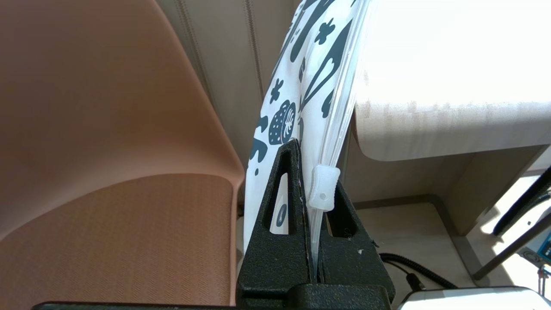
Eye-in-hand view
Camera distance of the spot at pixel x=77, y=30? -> 46.1 centimetres
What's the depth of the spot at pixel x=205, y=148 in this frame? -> 65.4 centimetres
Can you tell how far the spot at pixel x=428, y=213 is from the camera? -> 128.3 centimetres
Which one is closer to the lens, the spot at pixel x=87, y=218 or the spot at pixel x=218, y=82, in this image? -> the spot at pixel x=87, y=218
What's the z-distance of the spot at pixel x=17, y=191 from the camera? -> 61.5 centimetres
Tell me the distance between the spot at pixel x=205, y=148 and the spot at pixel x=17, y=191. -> 42.0 centimetres
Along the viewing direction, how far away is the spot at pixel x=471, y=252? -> 117.0 centimetres
